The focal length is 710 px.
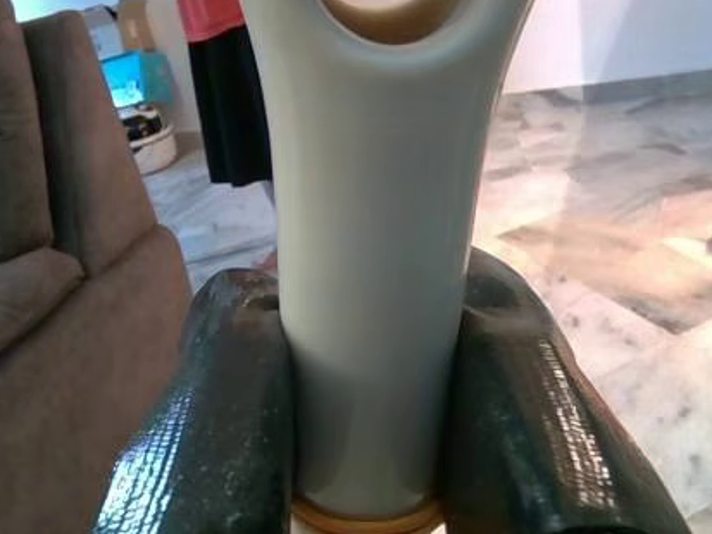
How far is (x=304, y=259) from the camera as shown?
73 mm

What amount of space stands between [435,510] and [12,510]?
2.968 ft

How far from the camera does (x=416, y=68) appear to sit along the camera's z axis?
61 millimetres

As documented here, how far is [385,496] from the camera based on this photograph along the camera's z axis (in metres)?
0.09

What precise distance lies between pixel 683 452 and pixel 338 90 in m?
1.20

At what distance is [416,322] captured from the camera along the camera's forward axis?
0.246 ft

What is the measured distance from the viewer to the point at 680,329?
4.490 ft

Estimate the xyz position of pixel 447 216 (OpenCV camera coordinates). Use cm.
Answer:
(0.9, -0.5, 7.2)

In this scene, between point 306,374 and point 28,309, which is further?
point 28,309

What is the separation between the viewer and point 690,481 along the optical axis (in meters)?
1.06

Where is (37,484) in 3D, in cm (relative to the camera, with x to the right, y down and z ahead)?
(-40.6, 27.7, 86.7)

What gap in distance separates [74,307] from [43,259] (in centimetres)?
7.7

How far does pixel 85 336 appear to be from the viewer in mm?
937

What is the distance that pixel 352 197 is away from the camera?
0.07 m

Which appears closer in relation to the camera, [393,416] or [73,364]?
[393,416]

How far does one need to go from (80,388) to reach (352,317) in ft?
3.10

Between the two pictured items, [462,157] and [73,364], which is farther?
[73,364]

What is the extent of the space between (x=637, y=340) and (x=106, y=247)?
0.98m

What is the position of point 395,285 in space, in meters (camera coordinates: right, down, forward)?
(0.004, 0.002, 0.072)

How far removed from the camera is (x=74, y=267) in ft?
3.09
